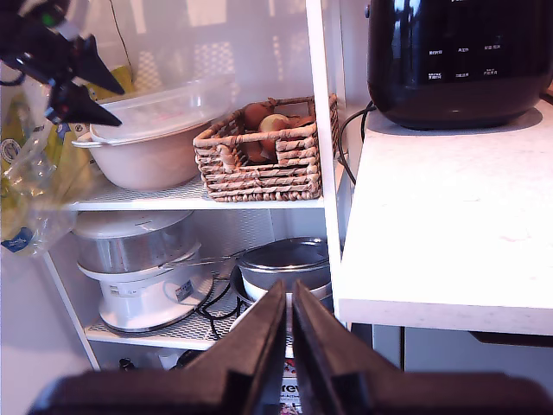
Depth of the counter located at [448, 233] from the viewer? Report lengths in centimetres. I'd estimate 28.9 centimetres.
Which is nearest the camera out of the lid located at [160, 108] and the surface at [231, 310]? The lid located at [160, 108] is the nearer one.
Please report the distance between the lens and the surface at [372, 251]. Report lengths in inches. 11.0 inches.
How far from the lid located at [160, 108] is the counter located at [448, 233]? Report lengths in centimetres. About 52.1 centimetres apart.
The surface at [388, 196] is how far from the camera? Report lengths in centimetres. Estimated at 36.3 centimetres.
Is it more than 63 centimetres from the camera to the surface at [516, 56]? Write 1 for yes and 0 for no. 0
